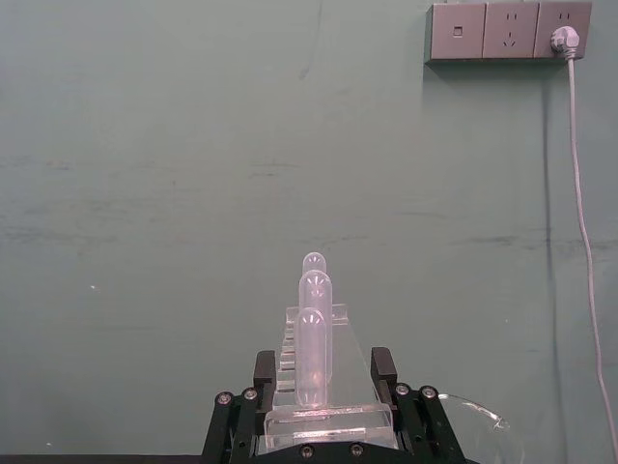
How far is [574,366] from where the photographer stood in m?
0.74

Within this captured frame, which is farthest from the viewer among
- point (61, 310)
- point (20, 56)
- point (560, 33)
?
point (61, 310)

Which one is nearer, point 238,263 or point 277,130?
point 277,130

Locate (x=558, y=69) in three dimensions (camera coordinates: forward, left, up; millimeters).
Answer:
(646, -431, 282)

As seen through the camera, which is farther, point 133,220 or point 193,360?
point 193,360

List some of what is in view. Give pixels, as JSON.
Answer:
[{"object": "pipette stand", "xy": [324, 416]}]

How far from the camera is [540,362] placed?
2.441ft

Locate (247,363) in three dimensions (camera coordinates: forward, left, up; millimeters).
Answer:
(767, 121, -264)

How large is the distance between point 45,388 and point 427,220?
83.8 centimetres

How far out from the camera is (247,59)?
0.65 meters

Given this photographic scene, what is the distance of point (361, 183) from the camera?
0.68 metres

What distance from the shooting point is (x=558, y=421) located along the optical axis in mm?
777

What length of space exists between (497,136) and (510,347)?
15.91 inches

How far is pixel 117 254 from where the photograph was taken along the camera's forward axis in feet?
2.37

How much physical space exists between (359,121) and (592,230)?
1.541 ft

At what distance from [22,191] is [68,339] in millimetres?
301

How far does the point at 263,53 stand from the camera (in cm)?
64.8

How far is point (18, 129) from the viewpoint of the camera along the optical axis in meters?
0.68
